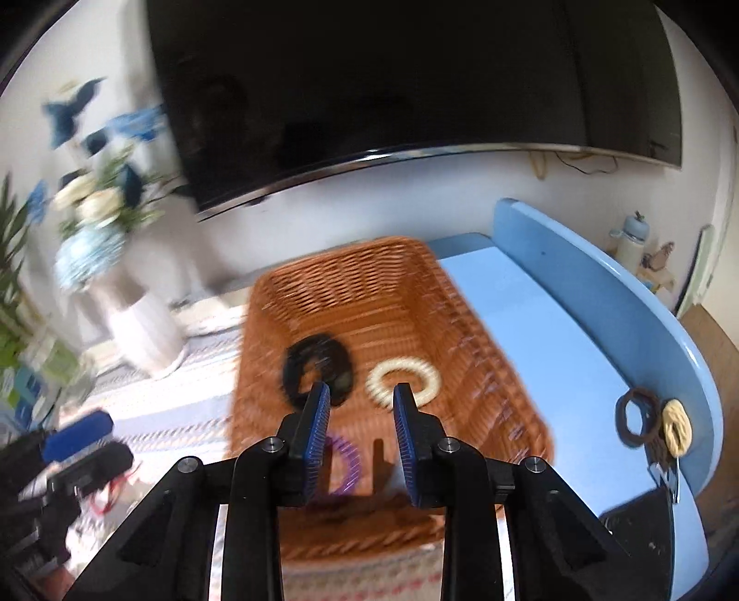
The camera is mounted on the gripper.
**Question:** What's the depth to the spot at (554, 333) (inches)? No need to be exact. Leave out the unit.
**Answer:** 10

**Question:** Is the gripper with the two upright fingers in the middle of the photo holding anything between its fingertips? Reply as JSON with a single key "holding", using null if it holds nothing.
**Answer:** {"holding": null}

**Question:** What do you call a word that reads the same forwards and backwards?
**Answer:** A word that reads the same forwards and backwards is called a palindrome.

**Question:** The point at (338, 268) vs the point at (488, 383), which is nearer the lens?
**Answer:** point at (488, 383)

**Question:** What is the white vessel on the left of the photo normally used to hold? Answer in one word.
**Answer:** Flowers

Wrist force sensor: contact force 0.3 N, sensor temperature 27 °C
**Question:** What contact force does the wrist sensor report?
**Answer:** The wrist sensor reports a contact force of 0.3 N.

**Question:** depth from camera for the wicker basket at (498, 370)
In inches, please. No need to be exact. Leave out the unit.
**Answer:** 7

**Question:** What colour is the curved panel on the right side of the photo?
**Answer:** The curved panel is light blue.

